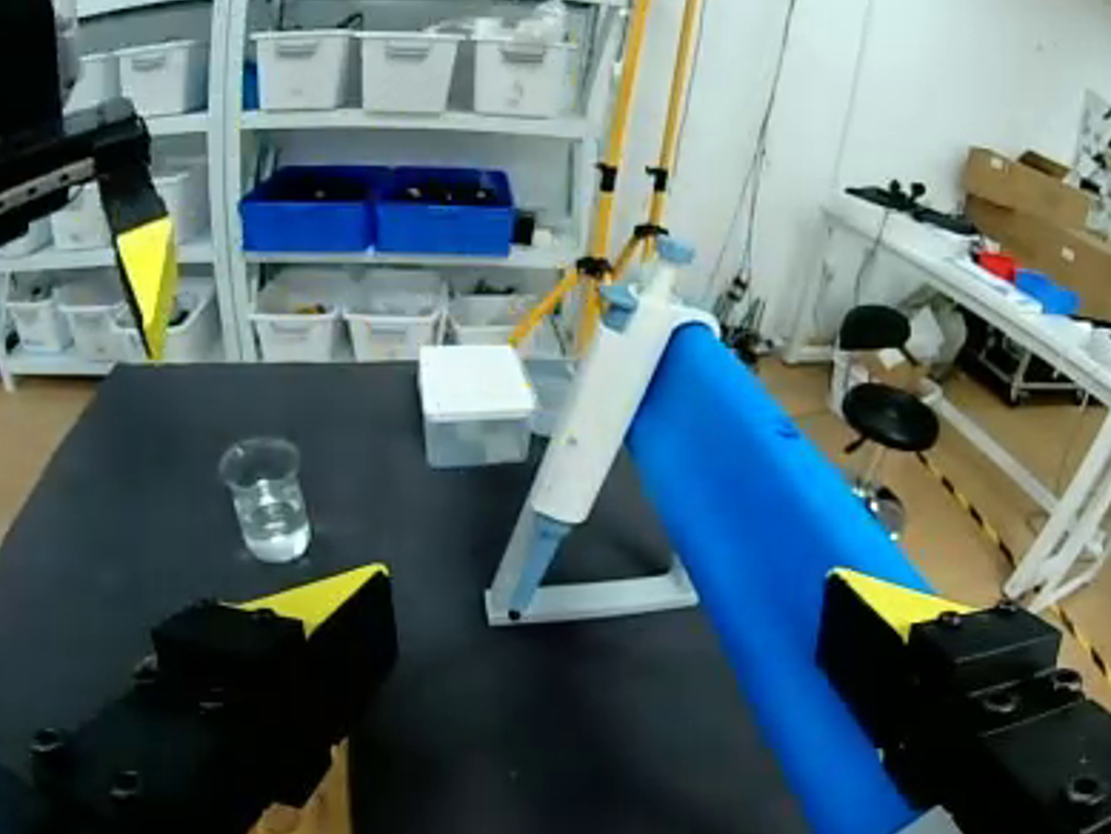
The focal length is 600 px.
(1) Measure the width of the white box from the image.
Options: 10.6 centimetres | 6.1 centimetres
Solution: 10.6 centimetres
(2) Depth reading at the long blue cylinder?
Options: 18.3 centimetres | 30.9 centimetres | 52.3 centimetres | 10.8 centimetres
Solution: 18.3 centimetres
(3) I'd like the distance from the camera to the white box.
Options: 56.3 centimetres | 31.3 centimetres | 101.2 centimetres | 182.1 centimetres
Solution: 56.3 centimetres
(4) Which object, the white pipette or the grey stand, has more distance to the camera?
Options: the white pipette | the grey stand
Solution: the grey stand
